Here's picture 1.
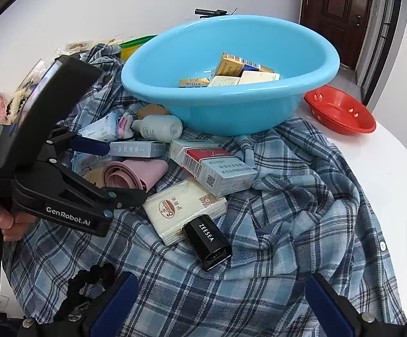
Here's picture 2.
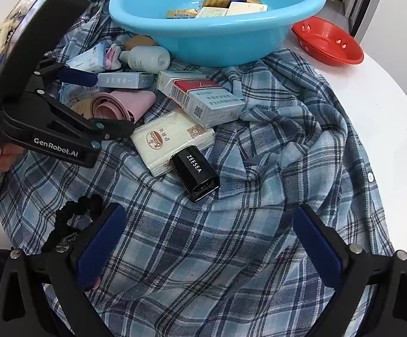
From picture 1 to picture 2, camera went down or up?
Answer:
Down
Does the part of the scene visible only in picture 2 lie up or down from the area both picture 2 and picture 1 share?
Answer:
Down
